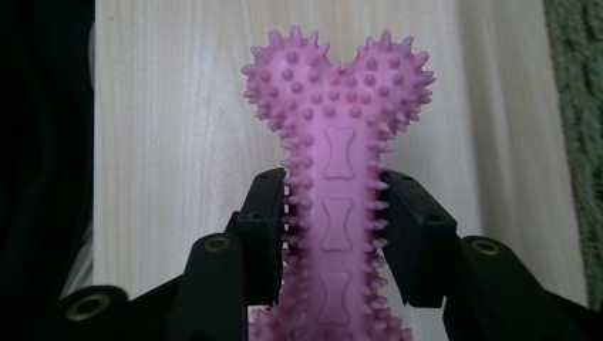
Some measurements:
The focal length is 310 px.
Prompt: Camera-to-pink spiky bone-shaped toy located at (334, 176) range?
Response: 7.5 cm

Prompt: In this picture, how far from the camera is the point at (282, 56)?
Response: 7.9 cm

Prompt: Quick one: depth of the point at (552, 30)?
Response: 15.3 cm

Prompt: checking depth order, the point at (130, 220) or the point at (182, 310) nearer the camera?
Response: The point at (182, 310)

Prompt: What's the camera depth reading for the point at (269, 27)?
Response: 16.4 cm

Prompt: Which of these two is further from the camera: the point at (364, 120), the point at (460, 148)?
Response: The point at (460, 148)

